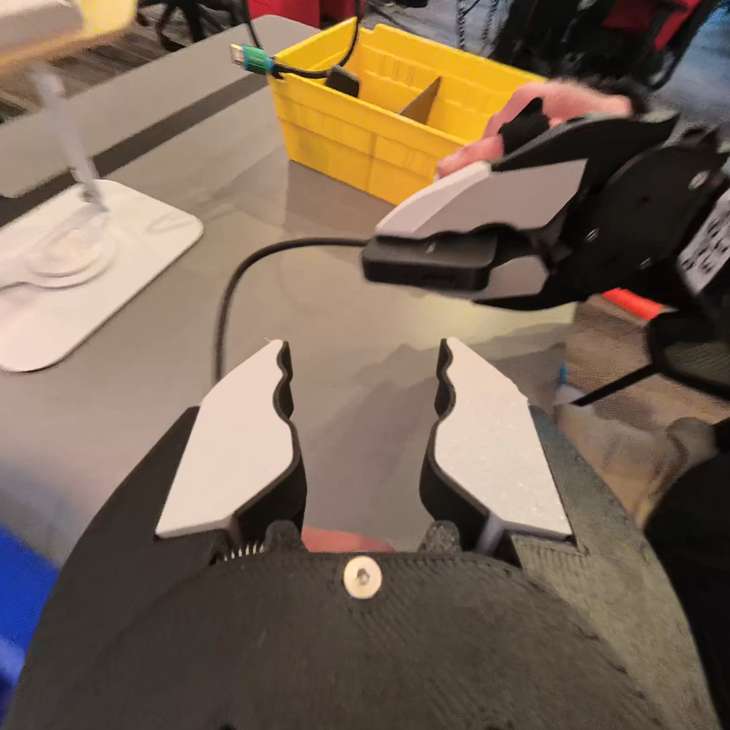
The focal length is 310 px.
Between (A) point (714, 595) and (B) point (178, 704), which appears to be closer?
(B) point (178, 704)

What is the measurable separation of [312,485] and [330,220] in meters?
0.308

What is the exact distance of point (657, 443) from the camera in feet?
0.995

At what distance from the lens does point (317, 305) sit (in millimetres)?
319

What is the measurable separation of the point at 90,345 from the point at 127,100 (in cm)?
43.5

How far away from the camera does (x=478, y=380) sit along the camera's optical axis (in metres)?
0.099

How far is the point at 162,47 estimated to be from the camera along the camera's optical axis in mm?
2044

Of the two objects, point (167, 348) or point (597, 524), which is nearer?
point (597, 524)

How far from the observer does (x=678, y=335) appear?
0.261 m

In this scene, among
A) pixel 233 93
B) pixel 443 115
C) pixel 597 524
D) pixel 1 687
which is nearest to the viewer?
pixel 597 524

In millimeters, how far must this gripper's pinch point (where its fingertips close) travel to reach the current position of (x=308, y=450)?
142

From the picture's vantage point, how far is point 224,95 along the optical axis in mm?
494

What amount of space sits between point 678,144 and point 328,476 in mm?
265

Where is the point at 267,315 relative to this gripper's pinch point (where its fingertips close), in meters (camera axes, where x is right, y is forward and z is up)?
(-0.098, 0.164, 0.039)

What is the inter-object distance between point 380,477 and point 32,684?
217mm

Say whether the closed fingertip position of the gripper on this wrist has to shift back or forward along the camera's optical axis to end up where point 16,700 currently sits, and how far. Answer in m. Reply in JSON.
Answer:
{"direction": "back", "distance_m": 0.102}

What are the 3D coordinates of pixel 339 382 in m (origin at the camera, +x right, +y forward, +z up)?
(-0.024, 0.281, -0.016)

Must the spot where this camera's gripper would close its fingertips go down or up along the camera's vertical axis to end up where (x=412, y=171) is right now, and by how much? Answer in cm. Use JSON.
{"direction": "up", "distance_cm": 21.3}

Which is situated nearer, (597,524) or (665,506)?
(597,524)

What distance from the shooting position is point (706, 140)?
0.413 ft

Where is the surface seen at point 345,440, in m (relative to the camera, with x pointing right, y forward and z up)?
(-0.016, 0.257, -0.064)

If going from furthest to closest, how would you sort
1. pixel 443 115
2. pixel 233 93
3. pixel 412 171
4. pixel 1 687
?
pixel 233 93
pixel 443 115
pixel 412 171
pixel 1 687

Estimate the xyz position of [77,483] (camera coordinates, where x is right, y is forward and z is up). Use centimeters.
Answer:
(-21.1, 22.5, -8.7)

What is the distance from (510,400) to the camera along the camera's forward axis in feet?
0.298

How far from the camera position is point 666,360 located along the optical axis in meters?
0.253

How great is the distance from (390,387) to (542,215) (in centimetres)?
17.7

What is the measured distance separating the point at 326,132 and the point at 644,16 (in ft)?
6.758
